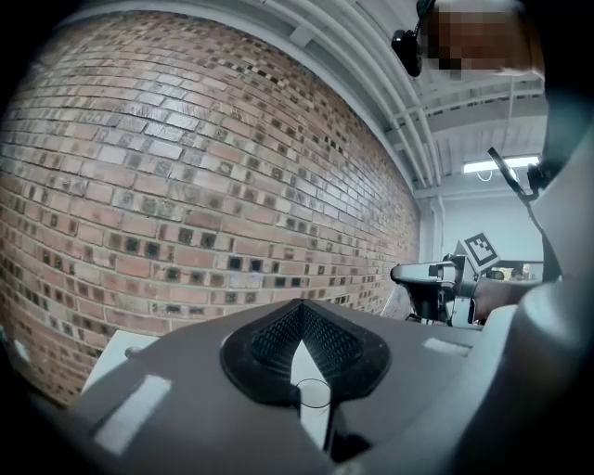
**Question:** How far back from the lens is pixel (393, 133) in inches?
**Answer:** Approx. 57.6in.

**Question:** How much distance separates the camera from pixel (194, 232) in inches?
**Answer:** Approx. 14.4in.

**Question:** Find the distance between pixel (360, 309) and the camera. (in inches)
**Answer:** Approx. 36.5in.

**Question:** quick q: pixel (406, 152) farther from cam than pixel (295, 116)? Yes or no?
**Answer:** Yes.

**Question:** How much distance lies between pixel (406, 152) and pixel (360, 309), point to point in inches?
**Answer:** Approx. 94.7in.

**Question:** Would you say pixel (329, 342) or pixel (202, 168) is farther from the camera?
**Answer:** Pixel (202, 168).

